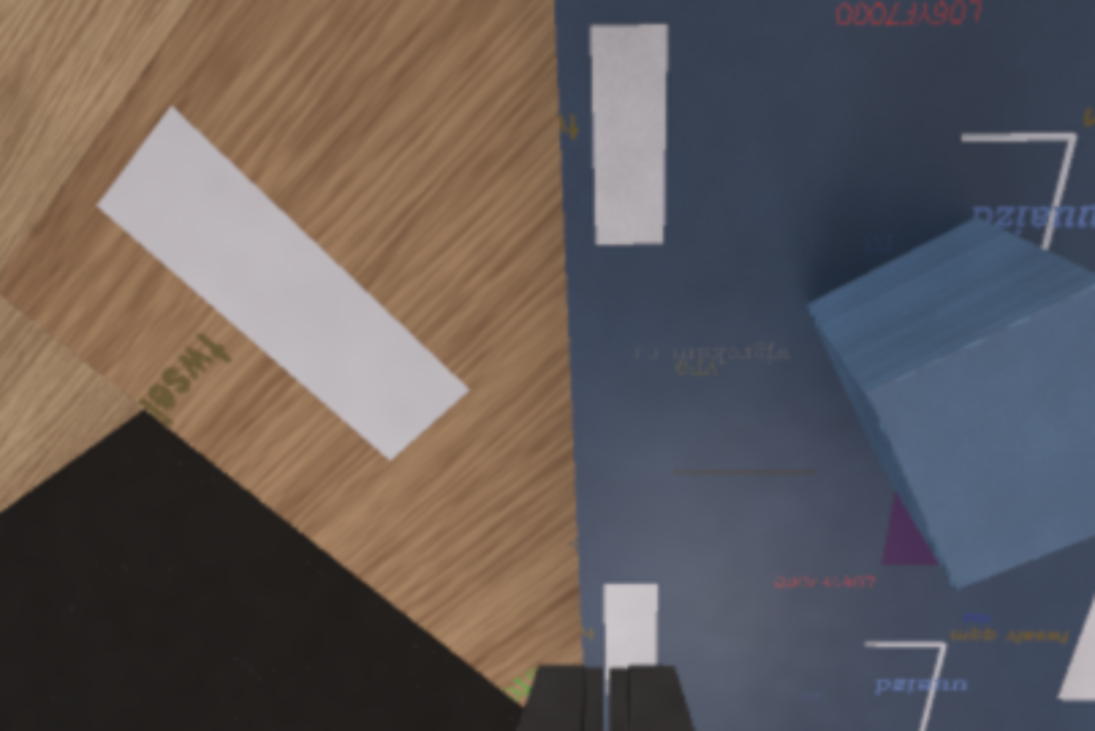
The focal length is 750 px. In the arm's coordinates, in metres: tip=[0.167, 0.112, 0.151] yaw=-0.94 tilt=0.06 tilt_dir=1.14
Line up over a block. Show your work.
Block: pixel (993, 398)
Spot straight below the gripper: (619, 427)
Gap right in the picture ≈ 0.060 m
Gap up in the picture ≈ 0.030 m
Picture right, in the arm's axes = (cos(yaw), sin(yaw)) = (cos(-0.94), sin(-0.94)) = (0.590, -0.808)
Picture up, in the arm's axes = (-sin(yaw), cos(yaw)) = (0.808, 0.590)
Move = gap right × picture right + gap up × picture up = 0.060 × (0.590, -0.808) + 0.030 × (0.808, 0.590) = (0.060, -0.031) m
New position = tip + move = (0.167, 0.112) + (0.060, -0.031) = (0.227, 0.081) m
Distance to move = √(0.060² + (-0.031)²) = 0.068 m
Lined up before the move (within 0.02 m)? 0.068 ≥ 0.02, so no
